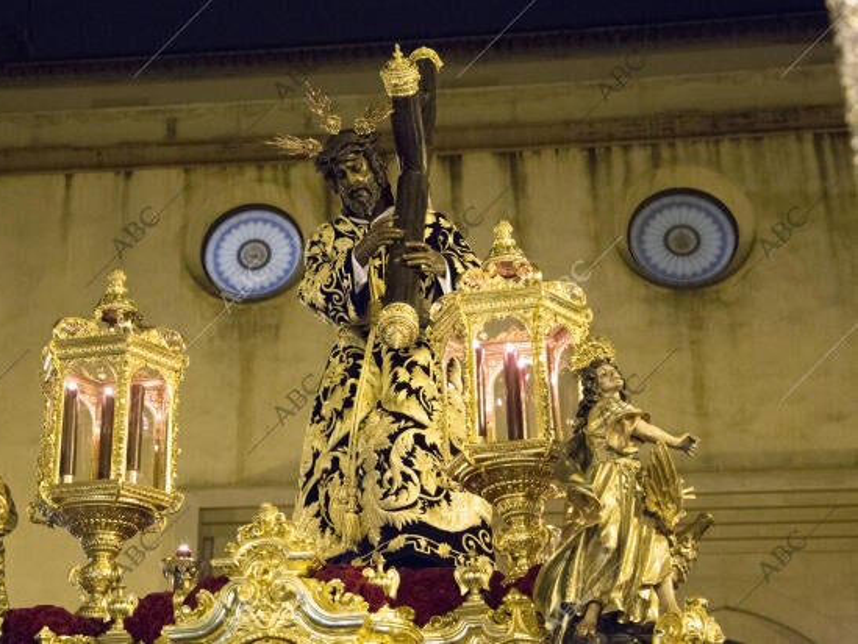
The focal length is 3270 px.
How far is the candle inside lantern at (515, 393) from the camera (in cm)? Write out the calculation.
Edge pixels: (510, 347), (516, 440)
Actual span ≈ 32.7 cm
Span in the image = √((516 - 510)² + (440 - 347)²) = 93 px
Distance from the camera = focal length · actual span / span in the image = 3270 · 32.7 / 93 = 1149.8 cm
